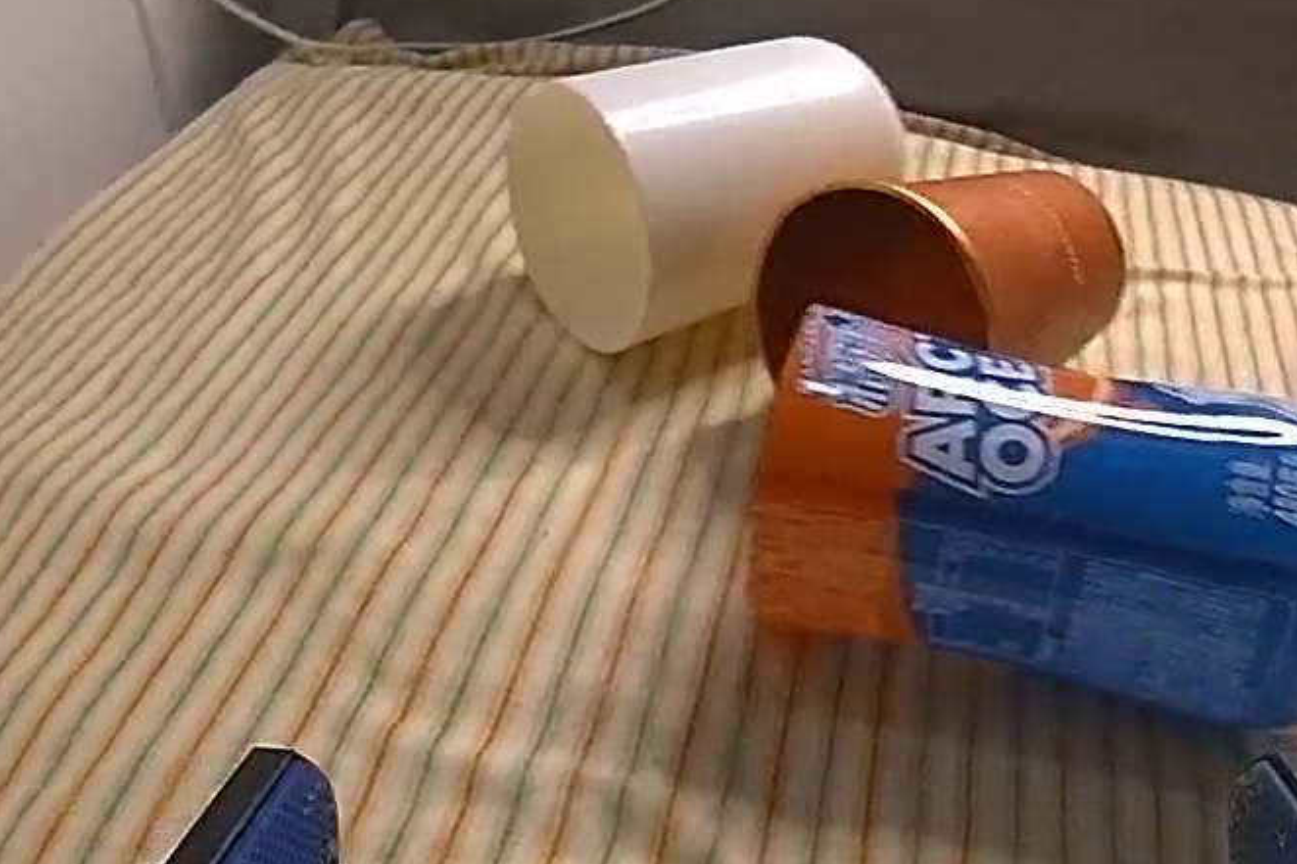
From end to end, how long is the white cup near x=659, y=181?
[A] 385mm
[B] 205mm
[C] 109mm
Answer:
C
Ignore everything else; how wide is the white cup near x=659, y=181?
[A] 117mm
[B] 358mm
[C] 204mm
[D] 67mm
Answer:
D
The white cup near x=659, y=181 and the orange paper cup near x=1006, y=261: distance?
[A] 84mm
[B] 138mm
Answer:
A
